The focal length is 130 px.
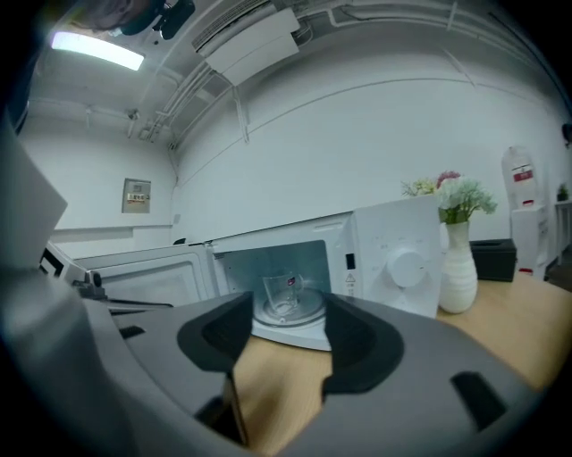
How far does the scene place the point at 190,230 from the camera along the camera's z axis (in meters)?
1.737

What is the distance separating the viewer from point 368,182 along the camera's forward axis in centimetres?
83.7

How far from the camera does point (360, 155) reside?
2.788ft

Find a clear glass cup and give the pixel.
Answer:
(283, 294)

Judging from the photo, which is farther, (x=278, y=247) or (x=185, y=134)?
(x=185, y=134)

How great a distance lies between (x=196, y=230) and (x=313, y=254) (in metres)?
1.822

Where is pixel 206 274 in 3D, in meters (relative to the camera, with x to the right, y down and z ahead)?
(-0.203, 0.114, 0.294)

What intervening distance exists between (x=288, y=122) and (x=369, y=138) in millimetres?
752

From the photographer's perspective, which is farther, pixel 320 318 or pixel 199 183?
pixel 199 183

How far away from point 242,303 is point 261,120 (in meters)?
1.700

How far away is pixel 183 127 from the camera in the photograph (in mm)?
1714

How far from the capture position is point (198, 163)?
171.3cm

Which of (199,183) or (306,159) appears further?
(199,183)

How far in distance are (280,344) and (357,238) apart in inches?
11.15

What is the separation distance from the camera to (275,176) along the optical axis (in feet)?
3.759

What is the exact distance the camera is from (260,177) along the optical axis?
121.5 centimetres

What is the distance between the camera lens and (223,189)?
1432 millimetres

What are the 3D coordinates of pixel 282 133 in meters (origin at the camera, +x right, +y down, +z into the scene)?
(-0.052, -0.897, 1.119)
